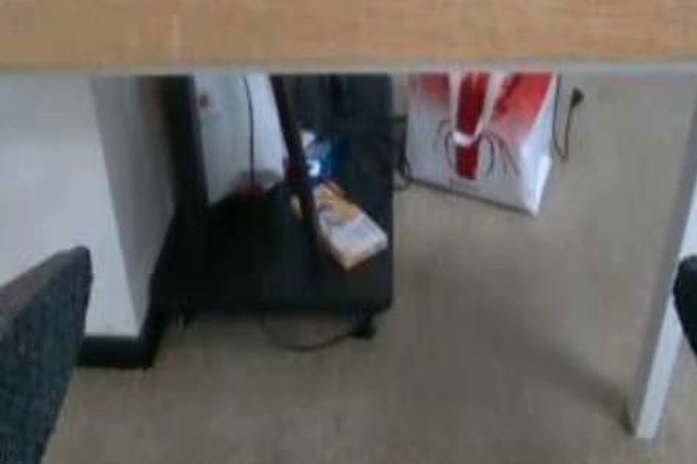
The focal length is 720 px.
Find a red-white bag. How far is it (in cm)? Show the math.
Pixel: (480, 125)
Endpoints: (406, 135), (551, 144)
Size in pixels = sqrt((551 - 406)**2 + (144 - 135)**2) = 145 px
True size ~ 28.5 cm
Distance = focal length * true size / size in pixels = 720 * 28.5 / 145 = 141.5 cm
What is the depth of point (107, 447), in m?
1.058
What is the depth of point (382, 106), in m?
1.563
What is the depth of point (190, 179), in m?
1.147
